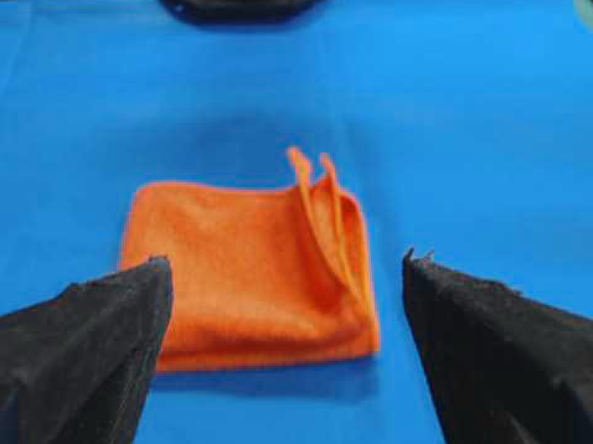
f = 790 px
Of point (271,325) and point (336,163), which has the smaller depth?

Point (271,325)

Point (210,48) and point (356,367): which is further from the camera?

Point (210,48)

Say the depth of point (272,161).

56.3 centimeters

